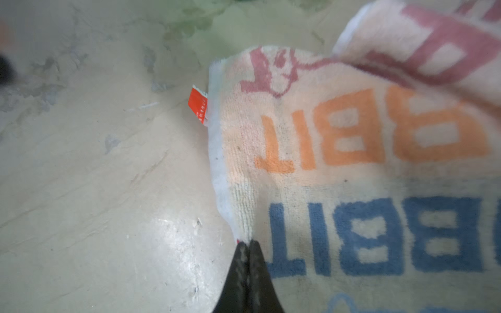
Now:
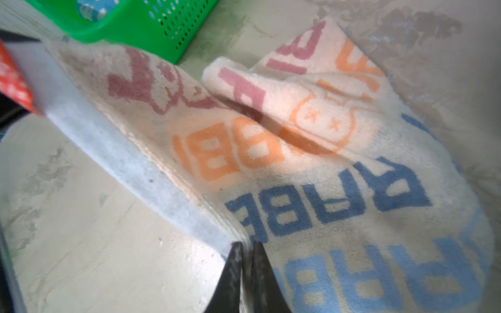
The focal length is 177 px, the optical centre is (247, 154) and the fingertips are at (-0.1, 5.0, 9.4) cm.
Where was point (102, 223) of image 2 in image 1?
[104, 177]
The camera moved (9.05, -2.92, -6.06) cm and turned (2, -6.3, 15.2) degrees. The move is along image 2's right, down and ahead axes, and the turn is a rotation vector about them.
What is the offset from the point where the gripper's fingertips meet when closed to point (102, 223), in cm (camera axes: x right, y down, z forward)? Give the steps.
Match in image 1: (104, 177)
Lens distortion: small
Without the rotation = (104, 177) rotated by (-2, 6.3, -15.2) degrees = (143, 213)
Shift in x = 143 - 102 = 41 px
Pixels from centre = 143 - 247 = -104 px
Depth = (focal length * move right - pixels from centre * move ahead) / shift = (177 * 9.05 - (-104) * (-6.06)) / 41 = (1601.85 - 630.24) / 41 = 971.61 / 41 = 23.7 cm
Right of the camera ≈ -19.6 cm
Down from the camera ≈ 8.8 cm
From the fingertips = (right, down, depth) - fingertips = (-19.6, 8.8, 23.7) - (-0.1, 5.0, 9.4) = (-19.5, 3.8, 14.3) cm
Is that point where the fingertips would close? no
